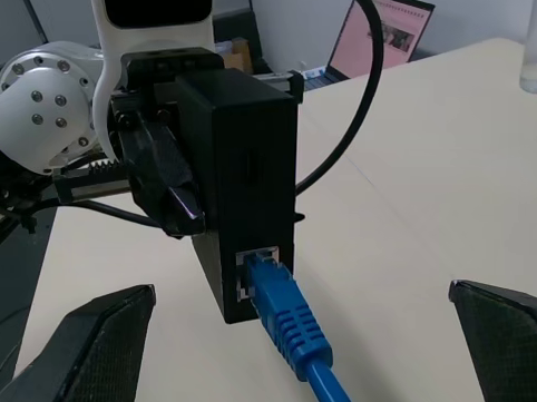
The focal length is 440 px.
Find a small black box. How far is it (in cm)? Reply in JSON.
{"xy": [238, 124], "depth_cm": 11.2}
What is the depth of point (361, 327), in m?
0.337
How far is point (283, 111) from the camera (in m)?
0.113
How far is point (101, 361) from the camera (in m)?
0.071
